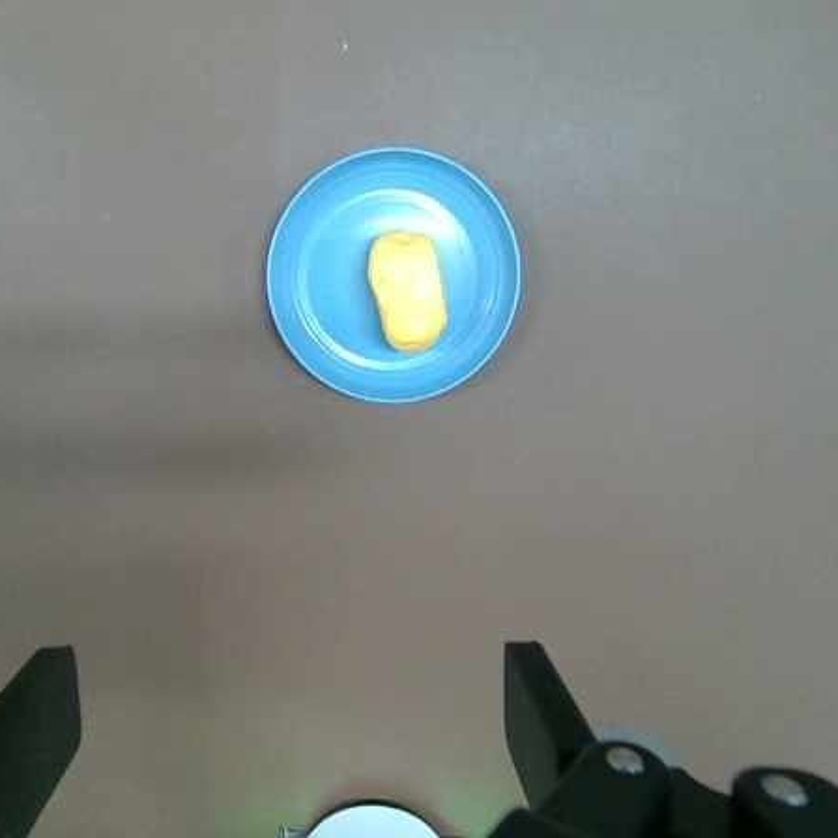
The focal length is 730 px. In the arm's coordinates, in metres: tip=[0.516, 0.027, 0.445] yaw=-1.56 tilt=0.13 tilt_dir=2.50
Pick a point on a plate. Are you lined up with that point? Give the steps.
Plate: pixel (315, 275)
Spot straight below the gripper: (361, 348)
Gap right in the image ≈ -0.036 m
Gap up in the image ≈ 0.059 m
Image right, in the arm's axes = (cos(yaw), sin(yaw)) = (cos(-1.56), sin(-1.56)) = (0.011, -1.000)
Image up, in the arm's axes = (-sin(yaw), cos(yaw)) = (1.000, 0.011)
Move = gap right * image right + gap up * image up = -0.036 * (0.011, -1.000) + 0.059 * (1.000, 0.011) = (0.059, 0.037) m
New position = tip + move = (0.516, 0.027) + (0.059, 0.037) = (0.575, 0.064) m
Length of the move = sqrt(0.059^2 + 0.037^2) = 0.070 m
Lined up (within 0.02 m)? 0.070 >= 0.02, so no
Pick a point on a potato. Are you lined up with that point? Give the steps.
Potato: pixel (406, 290)
Spot straight below the gripper: (361, 348)
Gap right in the image ≈ 0.036 m
Gap up in the image ≈ 0.051 m
Image right, in the arm's axes = (cos(yaw), sin(yaw)) = (cos(-1.56), sin(-1.56)) = (0.011, -1.000)
Image up, in the arm's axes = (-sin(yaw), cos(yaw)) = (1.000, 0.011)
Move = gap right * image right + gap up * image up = 0.036 * (0.011, -1.000) + 0.051 * (1.000, 0.011) = (0.051, -0.035) m
New position = tip + move = (0.516, 0.027) + (0.051, -0.035) = (0.567, -0.008) m
Length of the move = sqrt(0.051^2 + (-0.035)^2) = 0.062 m
Lined up (within 0.02 m)? 0.062 >= 0.02, so no
